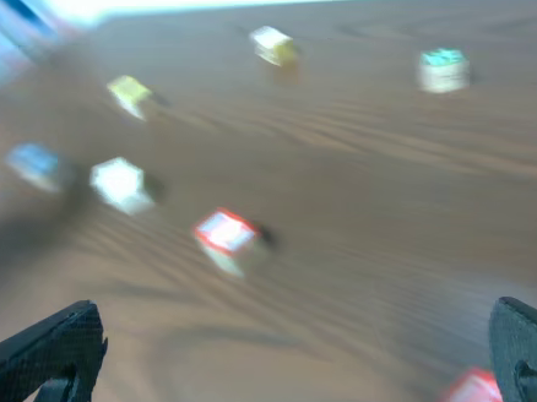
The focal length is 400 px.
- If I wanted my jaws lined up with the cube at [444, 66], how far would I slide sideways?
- Right 14.8 cm.
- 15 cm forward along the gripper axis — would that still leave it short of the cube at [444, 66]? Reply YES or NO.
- YES.
